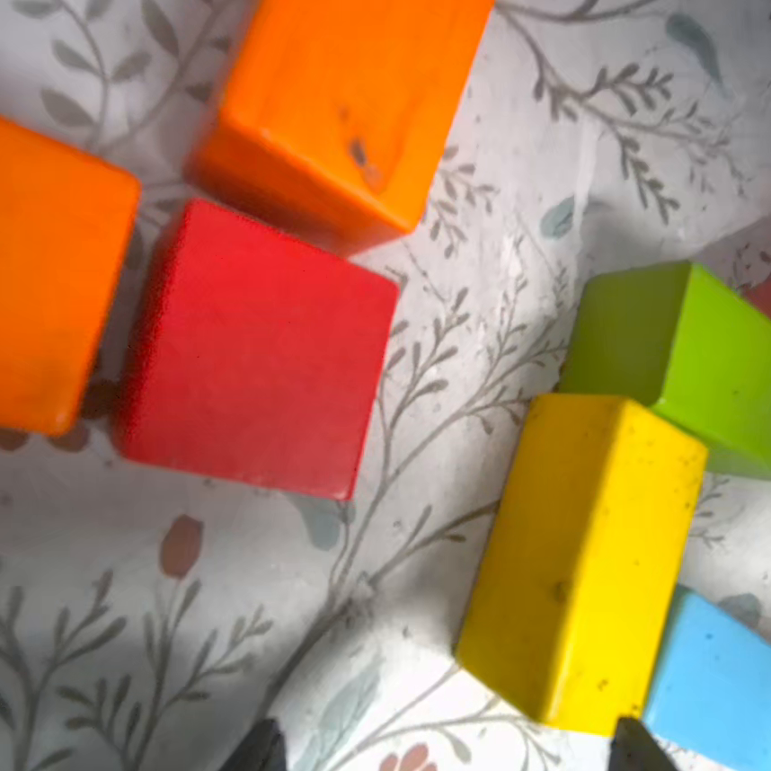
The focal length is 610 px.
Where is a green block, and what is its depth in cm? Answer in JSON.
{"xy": [674, 344], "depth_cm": 11.8}
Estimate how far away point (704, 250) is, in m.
0.168
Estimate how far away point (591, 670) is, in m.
0.111
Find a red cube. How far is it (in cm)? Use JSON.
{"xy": [255, 355], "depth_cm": 7.6}
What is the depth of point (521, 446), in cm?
13.2
